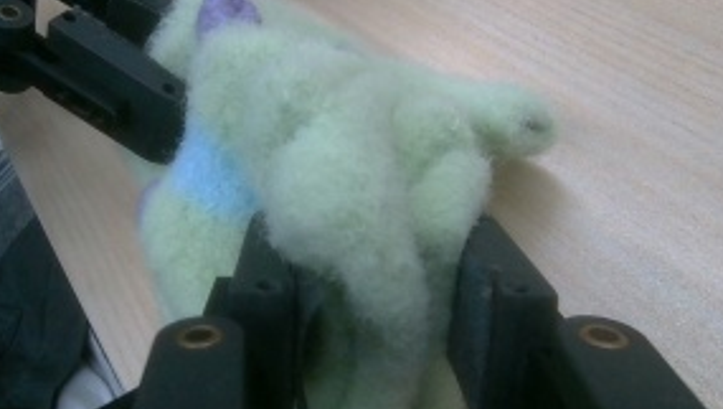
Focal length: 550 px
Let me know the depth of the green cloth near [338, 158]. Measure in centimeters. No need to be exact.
8 centimeters from the camera.
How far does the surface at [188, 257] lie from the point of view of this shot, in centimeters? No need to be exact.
Approximately 9 centimeters.
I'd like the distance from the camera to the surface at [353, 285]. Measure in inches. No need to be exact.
Around 3 inches.
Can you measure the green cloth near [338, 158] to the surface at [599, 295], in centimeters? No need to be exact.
Somewhere around 7 centimeters.
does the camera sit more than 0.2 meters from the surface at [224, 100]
no
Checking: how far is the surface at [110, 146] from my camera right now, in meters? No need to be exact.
It's roughly 0.19 meters from the lens.
